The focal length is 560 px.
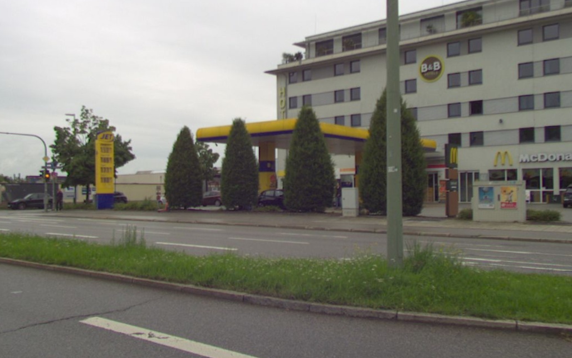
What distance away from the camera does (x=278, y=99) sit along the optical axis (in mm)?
64479

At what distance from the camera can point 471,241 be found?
19.2 m

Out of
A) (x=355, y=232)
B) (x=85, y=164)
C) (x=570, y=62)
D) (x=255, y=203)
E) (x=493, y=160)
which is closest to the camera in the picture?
(x=355, y=232)

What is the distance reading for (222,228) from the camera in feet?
85.5

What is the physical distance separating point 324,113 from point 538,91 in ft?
69.1

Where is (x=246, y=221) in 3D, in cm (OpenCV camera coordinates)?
(-219, 223, 3009)

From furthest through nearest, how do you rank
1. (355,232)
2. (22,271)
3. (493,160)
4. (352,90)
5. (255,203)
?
(352,90) > (493,160) > (255,203) > (355,232) > (22,271)

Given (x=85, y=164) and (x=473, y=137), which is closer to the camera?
(x=85, y=164)

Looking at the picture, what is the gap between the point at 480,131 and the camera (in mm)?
50784

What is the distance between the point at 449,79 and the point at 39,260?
48048mm

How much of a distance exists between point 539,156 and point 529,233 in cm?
3042

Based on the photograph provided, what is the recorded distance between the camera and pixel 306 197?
2964cm

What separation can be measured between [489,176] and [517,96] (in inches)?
274

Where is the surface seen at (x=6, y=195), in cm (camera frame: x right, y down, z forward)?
(-2861, 166, 5501)

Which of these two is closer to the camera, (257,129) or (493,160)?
(257,129)

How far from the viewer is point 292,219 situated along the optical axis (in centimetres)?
2931

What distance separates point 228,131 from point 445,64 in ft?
83.5

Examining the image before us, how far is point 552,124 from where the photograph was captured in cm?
4735

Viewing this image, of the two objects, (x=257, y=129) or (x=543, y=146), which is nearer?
(x=257, y=129)

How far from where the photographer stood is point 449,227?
23.3 metres

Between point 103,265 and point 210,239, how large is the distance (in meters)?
10.3

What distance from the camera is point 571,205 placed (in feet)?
133

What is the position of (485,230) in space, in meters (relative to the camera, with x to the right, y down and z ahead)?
(7.59, 1.92, 21.87)
